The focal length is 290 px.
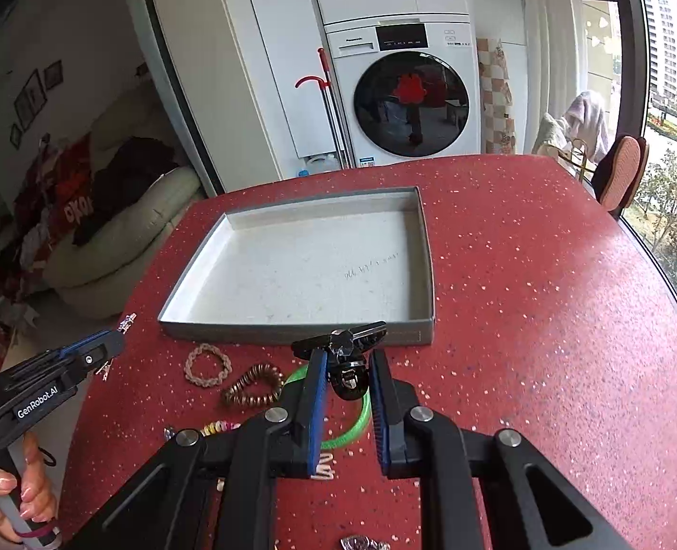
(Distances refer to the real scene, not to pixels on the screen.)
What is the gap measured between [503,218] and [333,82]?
1013 millimetres

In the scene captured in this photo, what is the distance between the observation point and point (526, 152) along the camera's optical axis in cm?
102.1

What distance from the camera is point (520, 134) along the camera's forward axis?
112.3 centimetres

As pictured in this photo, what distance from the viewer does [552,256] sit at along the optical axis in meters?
0.27

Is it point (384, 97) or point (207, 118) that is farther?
point (384, 97)

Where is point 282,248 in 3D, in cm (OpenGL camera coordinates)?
(-7.3, 3.5, -37.8)

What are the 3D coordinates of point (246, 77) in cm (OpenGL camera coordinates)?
(-31.6, 67.1, -79.7)

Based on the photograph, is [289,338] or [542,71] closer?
[289,338]

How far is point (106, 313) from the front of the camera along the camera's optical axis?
111.1cm

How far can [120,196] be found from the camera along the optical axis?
98.1 cm

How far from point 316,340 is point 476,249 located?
25.0 centimetres

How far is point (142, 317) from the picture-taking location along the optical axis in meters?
0.36

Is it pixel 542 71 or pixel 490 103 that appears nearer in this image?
pixel 542 71

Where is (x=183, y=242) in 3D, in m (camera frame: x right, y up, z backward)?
(-0.283, 0.061, -0.480)

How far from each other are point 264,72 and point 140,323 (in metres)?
1.09

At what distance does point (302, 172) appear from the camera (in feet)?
4.12

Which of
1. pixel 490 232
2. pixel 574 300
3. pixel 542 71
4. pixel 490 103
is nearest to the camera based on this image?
pixel 574 300

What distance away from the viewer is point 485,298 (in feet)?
0.84

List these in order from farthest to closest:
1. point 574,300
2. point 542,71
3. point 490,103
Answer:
point 490,103, point 542,71, point 574,300

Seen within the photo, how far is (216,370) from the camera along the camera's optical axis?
267mm

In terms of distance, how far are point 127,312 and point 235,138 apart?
0.82 m

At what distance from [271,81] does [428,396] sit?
1312 millimetres
